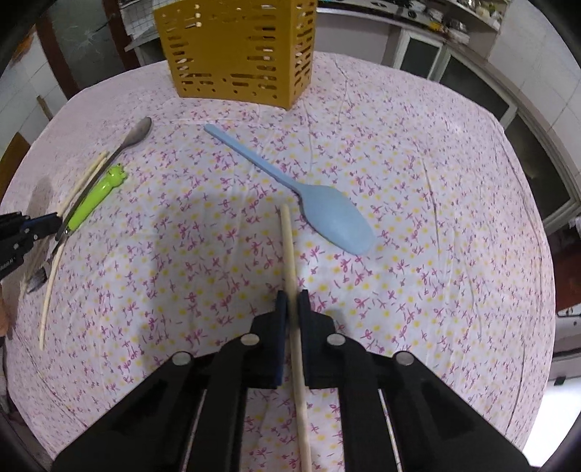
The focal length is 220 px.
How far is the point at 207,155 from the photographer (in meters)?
0.165

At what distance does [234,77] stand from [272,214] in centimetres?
15.1

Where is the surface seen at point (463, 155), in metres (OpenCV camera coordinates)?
(0.186, -0.090, 0.176)

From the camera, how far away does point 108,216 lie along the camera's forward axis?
14.3 centimetres

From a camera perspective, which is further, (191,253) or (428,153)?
(428,153)

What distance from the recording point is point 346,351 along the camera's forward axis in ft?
0.223

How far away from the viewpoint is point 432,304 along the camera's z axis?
121 millimetres

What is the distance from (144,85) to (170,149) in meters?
0.212

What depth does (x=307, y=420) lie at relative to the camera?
3.75 inches

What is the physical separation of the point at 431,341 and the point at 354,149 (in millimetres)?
155

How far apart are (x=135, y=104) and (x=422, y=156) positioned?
35.5 cm

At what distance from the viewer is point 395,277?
128 mm

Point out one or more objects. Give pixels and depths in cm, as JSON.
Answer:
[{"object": "blue spoon", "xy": [326, 214], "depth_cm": 13.8}, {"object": "floral tablecloth", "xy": [435, 218], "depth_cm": 14.5}, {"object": "yellow utensil basket", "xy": [236, 51], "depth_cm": 14.3}]

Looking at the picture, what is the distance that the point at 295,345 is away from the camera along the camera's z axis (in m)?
0.110

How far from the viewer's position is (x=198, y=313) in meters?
0.119

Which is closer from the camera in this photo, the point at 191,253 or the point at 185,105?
the point at 191,253

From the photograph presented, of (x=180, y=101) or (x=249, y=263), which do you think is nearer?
(x=249, y=263)

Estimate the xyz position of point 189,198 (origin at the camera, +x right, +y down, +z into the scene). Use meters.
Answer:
(-0.074, -0.030, 0.149)
